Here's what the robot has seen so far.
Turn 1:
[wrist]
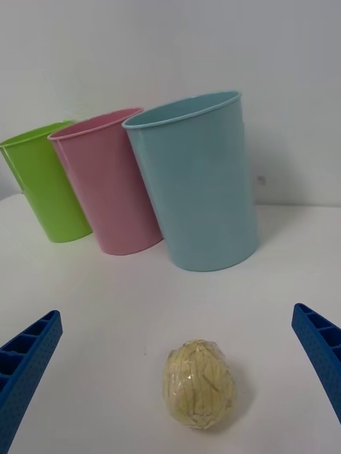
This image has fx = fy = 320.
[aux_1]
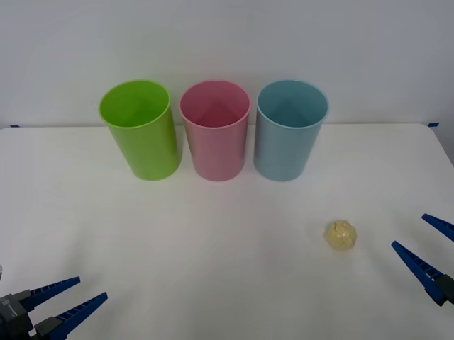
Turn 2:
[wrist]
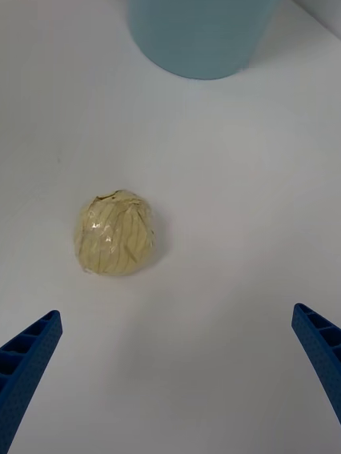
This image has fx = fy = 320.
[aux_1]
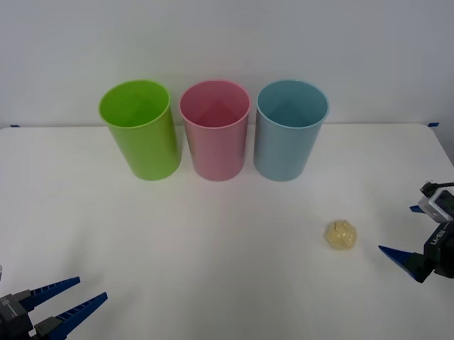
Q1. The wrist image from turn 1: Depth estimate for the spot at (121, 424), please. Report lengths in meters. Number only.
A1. 0.293

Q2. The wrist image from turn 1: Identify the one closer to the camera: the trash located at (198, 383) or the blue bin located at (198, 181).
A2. trash

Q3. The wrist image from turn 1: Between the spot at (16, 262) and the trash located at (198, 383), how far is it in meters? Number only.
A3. 0.527

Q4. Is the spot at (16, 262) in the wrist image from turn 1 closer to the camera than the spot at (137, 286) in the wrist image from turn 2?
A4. no

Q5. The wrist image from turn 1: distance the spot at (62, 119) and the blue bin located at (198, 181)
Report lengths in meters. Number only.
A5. 0.565

